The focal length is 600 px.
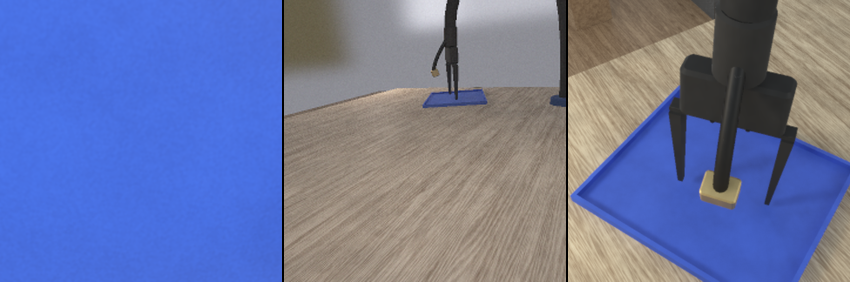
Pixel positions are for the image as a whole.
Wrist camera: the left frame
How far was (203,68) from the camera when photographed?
0.096 meters

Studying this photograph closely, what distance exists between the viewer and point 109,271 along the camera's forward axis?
0.105 meters

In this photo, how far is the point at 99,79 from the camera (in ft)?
0.305

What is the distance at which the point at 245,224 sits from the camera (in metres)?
0.107

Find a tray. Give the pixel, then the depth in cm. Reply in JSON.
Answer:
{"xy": [55, 98], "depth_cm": 9.3}

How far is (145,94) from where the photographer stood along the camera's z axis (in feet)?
0.312

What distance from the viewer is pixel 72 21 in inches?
3.50

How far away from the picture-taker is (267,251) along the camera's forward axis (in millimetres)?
110

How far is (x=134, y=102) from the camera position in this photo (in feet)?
0.313
